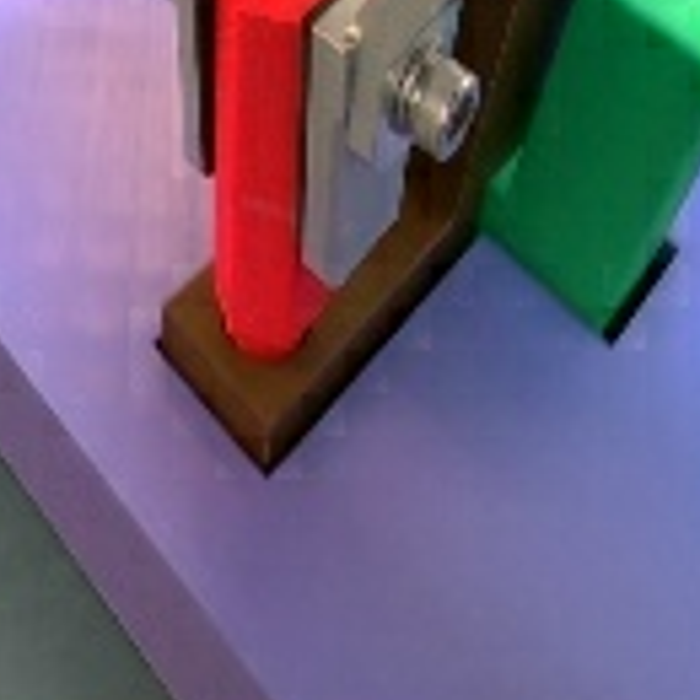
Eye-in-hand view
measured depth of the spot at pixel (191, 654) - 17 cm
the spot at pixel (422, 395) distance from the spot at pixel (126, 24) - 11 cm
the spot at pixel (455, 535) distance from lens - 17 cm
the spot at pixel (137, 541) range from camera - 16 cm
